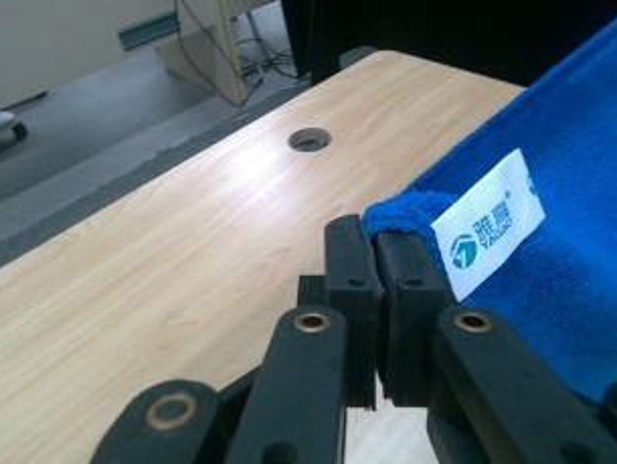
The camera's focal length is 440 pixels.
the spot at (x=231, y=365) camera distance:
12.3 inches
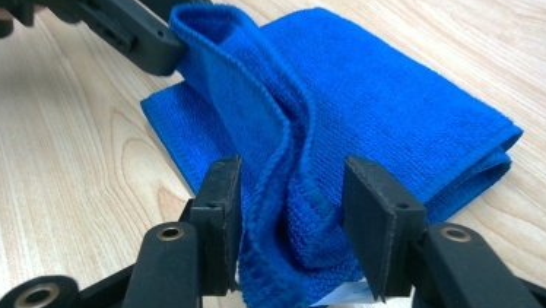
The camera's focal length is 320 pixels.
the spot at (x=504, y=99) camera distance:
7.3 inches
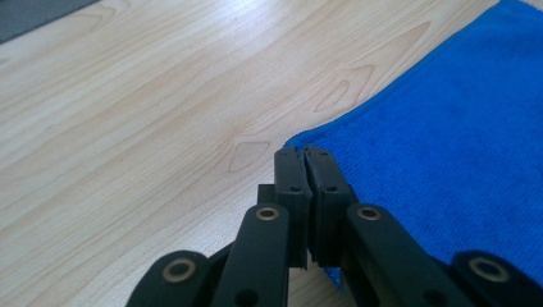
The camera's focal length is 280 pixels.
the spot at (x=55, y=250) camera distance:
5.7 inches
